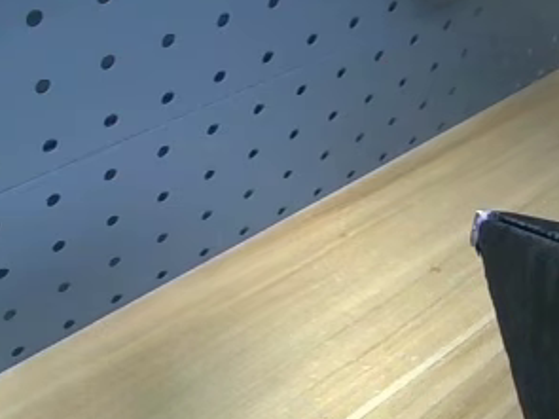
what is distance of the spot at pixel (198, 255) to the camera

Roughly 0.349 m.

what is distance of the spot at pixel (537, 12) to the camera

Roughly 0.431 m.

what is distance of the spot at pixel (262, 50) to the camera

Roughly 0.291 m.

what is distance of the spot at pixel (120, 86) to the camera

Roughly 0.251 m.

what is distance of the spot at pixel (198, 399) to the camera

Roughly 0.304 m.

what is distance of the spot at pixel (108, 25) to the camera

Roughly 0.232 m.

